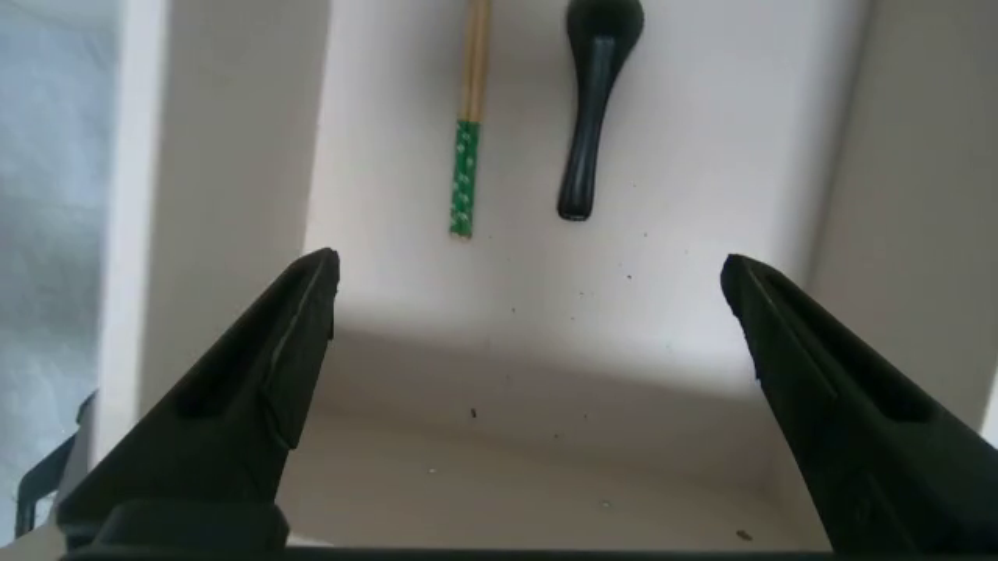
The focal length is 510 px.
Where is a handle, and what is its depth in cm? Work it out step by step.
Location: (577, 195)
Opposite edges: (573, 220), (601, 35)
Apparent span = √((601 − 573)² + (220 − 35)²) = 187 px
True span ≈ 10.9 cm
Distance = focal length × true span ÷ apparent span = 510 × 10.9 ÷ 187 = 29.7 cm
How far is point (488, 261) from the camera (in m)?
0.338
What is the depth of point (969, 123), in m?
0.210
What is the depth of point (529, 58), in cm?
32.0
